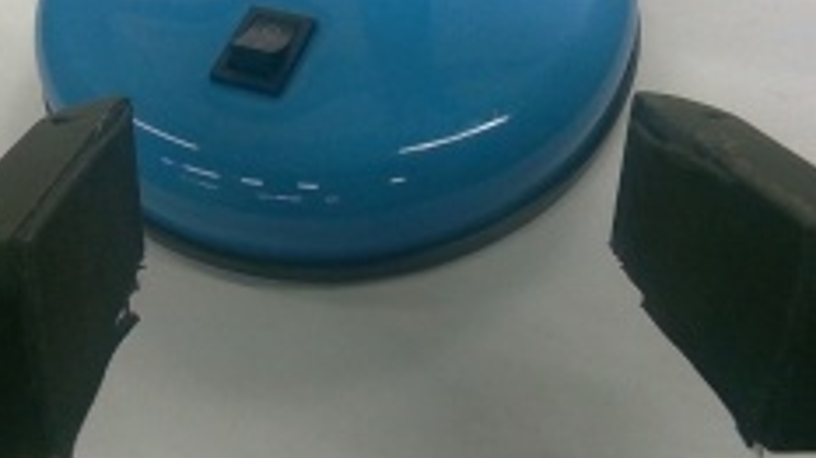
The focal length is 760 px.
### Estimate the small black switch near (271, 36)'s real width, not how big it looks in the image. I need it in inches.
Roughly 0.5 in

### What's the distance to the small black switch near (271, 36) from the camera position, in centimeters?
Roughly 15.6 cm

